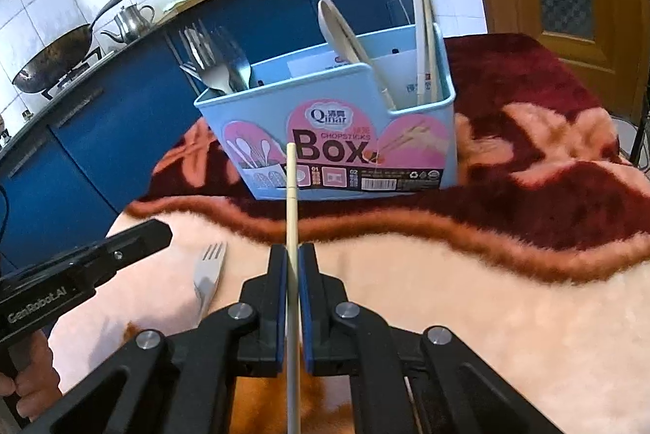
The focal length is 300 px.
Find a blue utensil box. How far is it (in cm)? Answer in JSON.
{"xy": [357, 148], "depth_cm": 20.2}
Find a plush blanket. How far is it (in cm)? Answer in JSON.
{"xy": [471, 265], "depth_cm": 15.0}
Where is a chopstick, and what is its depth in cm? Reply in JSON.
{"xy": [292, 206], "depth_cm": 14.3}
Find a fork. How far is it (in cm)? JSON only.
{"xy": [210, 263], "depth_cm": 23.7}
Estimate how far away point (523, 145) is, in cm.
20.2
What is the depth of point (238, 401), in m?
0.14
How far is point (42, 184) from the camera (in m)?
0.59
